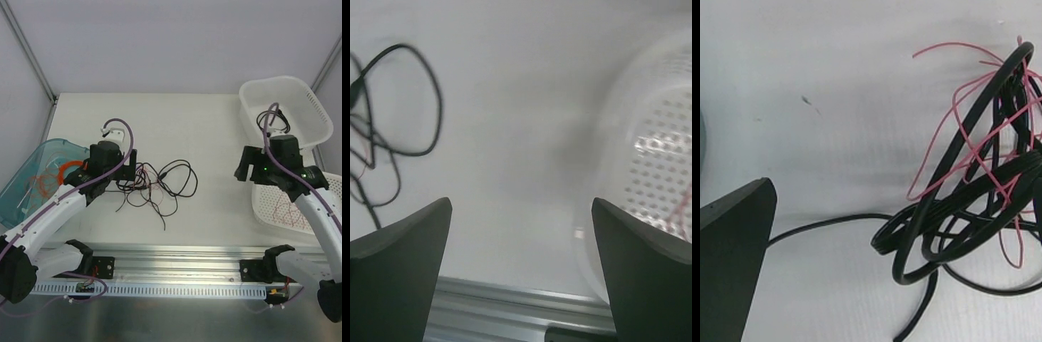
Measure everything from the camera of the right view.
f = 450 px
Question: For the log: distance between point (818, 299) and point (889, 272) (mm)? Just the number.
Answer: 49

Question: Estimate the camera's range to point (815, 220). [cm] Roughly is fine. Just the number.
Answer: 29

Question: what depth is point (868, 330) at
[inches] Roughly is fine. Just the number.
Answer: 12

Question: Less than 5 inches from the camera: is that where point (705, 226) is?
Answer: Yes.

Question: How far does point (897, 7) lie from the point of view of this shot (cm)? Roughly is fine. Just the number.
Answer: 28

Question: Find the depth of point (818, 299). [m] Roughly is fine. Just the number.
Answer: 0.30

